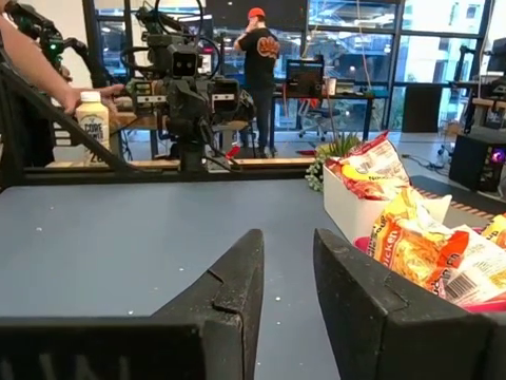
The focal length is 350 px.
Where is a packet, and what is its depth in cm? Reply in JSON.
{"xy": [416, 247], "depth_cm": 29.2}
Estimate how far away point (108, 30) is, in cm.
306.0
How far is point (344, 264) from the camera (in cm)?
7.9
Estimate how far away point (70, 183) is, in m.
0.759
